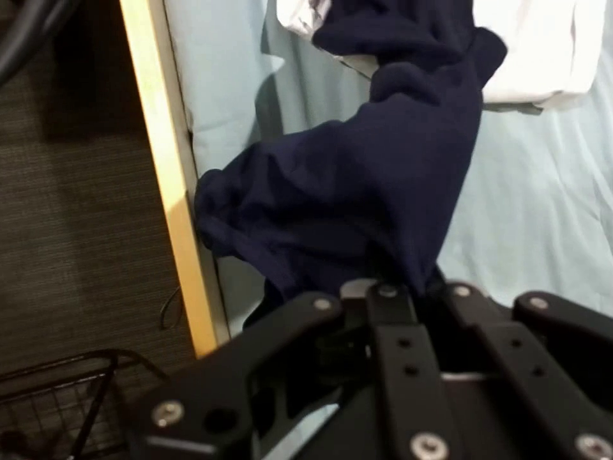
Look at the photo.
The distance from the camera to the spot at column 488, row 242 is 55.4 centimeters.
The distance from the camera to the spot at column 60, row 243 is 121.6 centimeters.
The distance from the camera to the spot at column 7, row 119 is 114.7 centimeters.
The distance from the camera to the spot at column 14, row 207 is 118.2 centimeters.
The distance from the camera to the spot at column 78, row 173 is 119.6 centimeters.
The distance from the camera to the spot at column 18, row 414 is 126.3 centimeters.
